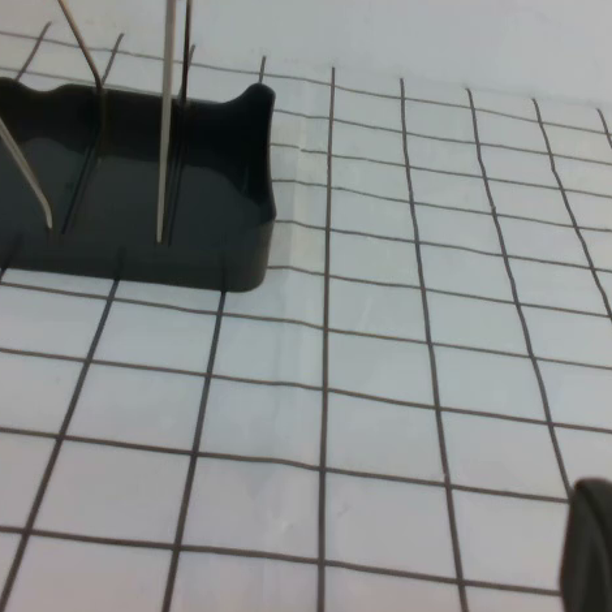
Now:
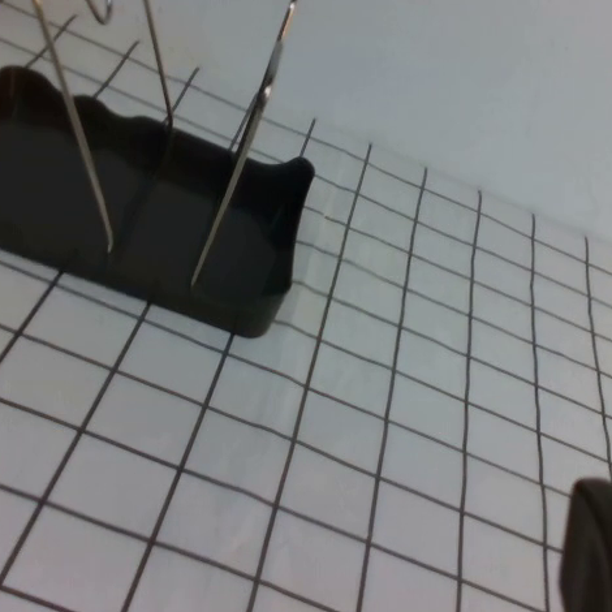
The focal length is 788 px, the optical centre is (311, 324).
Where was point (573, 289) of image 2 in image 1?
[601, 162]
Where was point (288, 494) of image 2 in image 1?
[334, 452]
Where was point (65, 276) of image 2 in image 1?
[10, 272]
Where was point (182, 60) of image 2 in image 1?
[104, 30]
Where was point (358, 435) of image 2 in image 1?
[401, 367]
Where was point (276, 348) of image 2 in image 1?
[279, 295]
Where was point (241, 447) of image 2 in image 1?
[263, 412]
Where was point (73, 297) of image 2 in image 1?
[23, 292]
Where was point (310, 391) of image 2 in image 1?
[331, 332]
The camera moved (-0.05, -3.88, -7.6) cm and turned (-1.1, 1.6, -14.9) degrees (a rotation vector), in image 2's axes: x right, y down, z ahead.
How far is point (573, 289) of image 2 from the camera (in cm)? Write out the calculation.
Match in image 1: (601, 162)
Lens distortion: small
Without the rotation = (601, 162) rotated by (1.1, -1.6, 14.9) degrees = (611, 225)
Parallax in y = 225 - 289 = -64 px
Pixels from centre = 225 - 324 = -99 px
Depth = (focal length * move down - pixels from centre * move ahead) / parallax = (788 * (-3.88) - (-99) * (-7.6)) / (-64) = (-3057.44 - 752.4) / (-64) = -3809.84 / (-64) = 59.5 cm
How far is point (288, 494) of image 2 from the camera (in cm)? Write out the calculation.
Match in image 1: (334, 452)
Lens distortion: small
Without the rotation = (334, 452) rotated by (1.1, -1.6, 14.9) degrees = (281, 435)
Parallax in y = 435 - 494 = -59 px
Pixels from centre = 435 - 324 = 111 px
Depth = (focal length * move down - pixels from centre * move ahead) / parallax = (788 * (-3.88) - 111 * (-7.6)) / (-59) = (-3057.44 - (-843.6)) / (-59) = -2213.84 / (-59) = 37.5 cm
